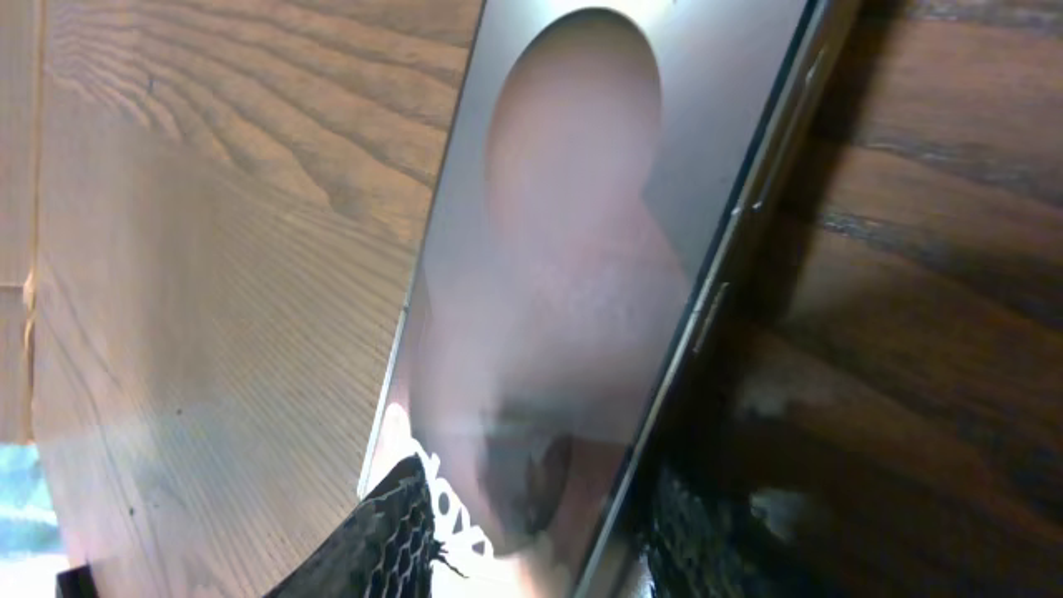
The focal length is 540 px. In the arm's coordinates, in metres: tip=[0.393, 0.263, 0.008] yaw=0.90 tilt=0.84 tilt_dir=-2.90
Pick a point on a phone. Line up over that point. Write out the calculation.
Phone: pixel (636, 102)
Going straight down, the gripper lands at: (542, 488)
Offset right in the image ≈ 0.022 m
Offset up in the image ≈ 0.064 m
Image right, in the arm's axes = (cos(yaw), sin(yaw)) = (cos(0.90), sin(0.90)) = (0.622, 0.783)
Image up, in the arm's axes = (-sin(yaw), cos(yaw)) = (-0.783, 0.622)
Move = offset right × image right + offset up × image up = 0.022 × (0.622, 0.783) + 0.064 × (-0.783, 0.622) = (-0.036, 0.057) m
Target = tip + move = (0.393, 0.263) + (-0.036, 0.057) = (0.357, 0.320) m
Length of the move = √((-0.036)² + 0.057²) = 0.067 m
Already lined up (within 0.02 m)? 0.067 ≥ 0.02, so no
